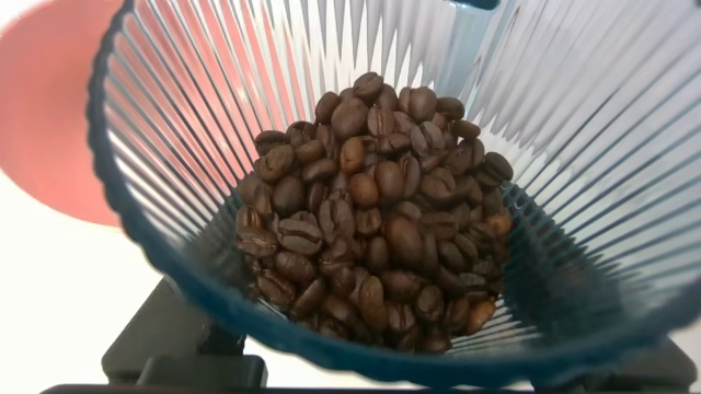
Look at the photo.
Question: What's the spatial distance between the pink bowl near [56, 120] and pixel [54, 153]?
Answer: 0.024 m

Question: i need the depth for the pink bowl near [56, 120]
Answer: 0.206 m

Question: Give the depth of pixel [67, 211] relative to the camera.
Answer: 0.167 m

